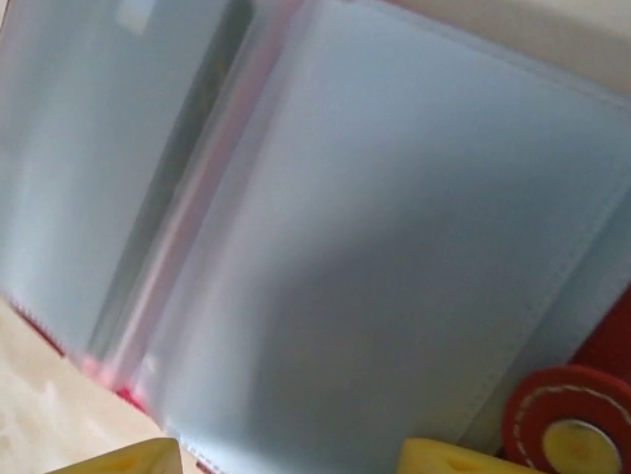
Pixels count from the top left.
please estimate depth for the surface at (432, 73)
Close to 0.081 meters.
Give me the depth of the surface at (55, 213).
Roughly 0.118 meters.
Tell me the distance from the viewpoint to the surface at (353, 334).
Close to 0.090 meters.
How distant is the surface at (254, 53) from the surface at (575, 60)?
Best guess: 0.053 meters.
Depth to the surface at (254, 53), please.
That's 0.095 meters.
From the camera, how far is the surface at (310, 294)?
About 0.092 meters from the camera.
What's the distance to the surface at (575, 60) from the camera position?
That's 0.082 meters.
Please determine how far apart the surface at (353, 334) and the surface at (432, 73) are.
It comes to 0.045 meters.
